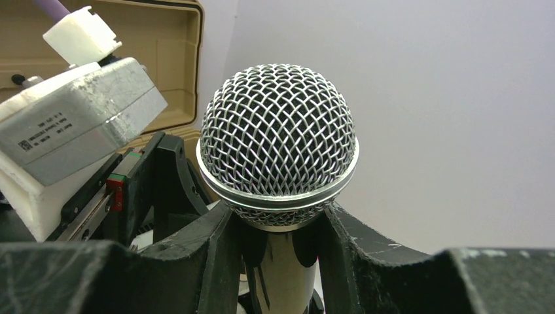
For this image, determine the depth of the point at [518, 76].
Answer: About 0.29 metres.
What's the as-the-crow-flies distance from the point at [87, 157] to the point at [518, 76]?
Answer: Close to 0.38 metres.
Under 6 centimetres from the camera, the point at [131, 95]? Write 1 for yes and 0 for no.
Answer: 0
